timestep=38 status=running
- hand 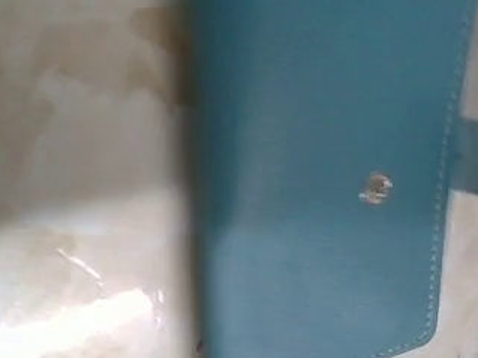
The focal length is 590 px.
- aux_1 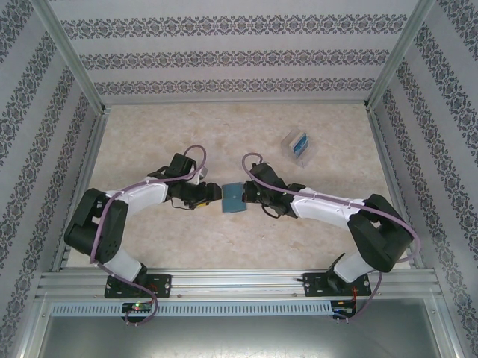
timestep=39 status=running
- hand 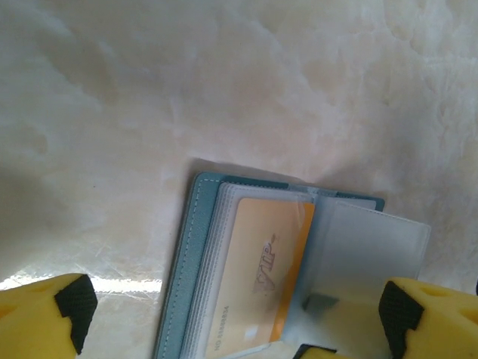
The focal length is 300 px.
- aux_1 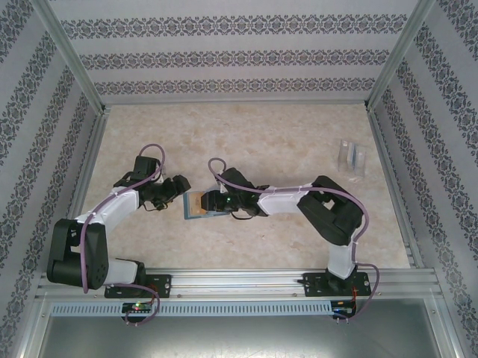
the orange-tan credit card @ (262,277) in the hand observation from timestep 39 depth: 157 millimeters
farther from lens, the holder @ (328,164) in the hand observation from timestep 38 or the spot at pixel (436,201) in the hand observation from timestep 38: The spot at pixel (436,201) in the hand observation from timestep 38
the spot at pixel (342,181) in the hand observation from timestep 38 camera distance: 140 millimeters
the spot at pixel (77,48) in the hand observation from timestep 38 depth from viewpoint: 107 millimeters
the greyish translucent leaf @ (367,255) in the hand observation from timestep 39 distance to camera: 173 millimeters
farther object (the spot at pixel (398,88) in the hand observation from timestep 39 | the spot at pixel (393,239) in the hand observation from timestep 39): The spot at pixel (398,88) in the hand observation from timestep 39
